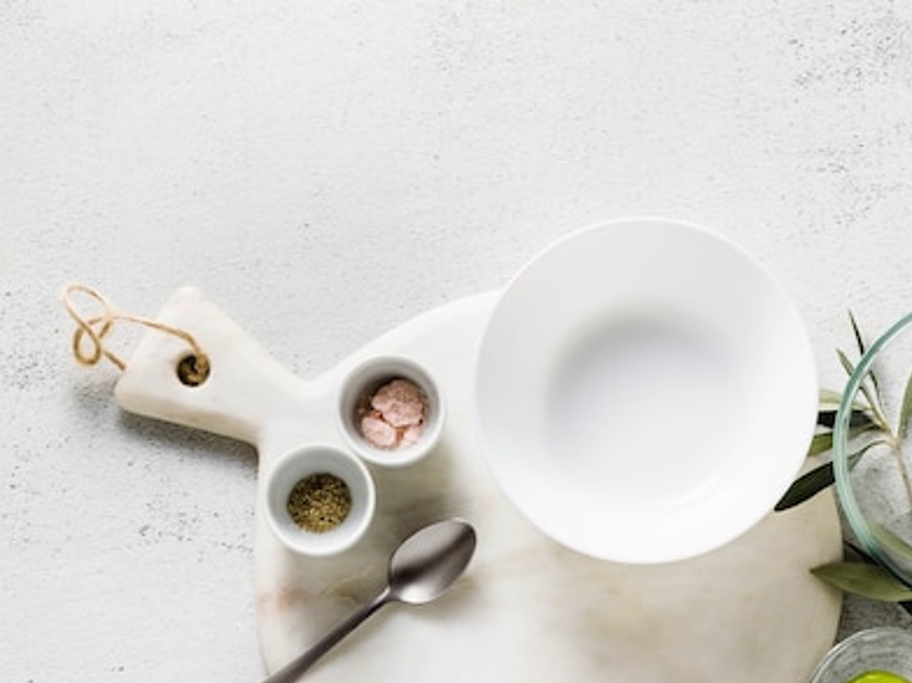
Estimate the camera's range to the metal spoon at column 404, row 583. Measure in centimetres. Roughly 112.1cm.
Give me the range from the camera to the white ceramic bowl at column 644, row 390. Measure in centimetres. I'd estimate 114.2cm.
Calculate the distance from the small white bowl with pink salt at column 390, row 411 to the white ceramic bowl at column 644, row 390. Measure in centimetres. I'd say 14.1cm.
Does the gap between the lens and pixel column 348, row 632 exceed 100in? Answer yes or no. No.
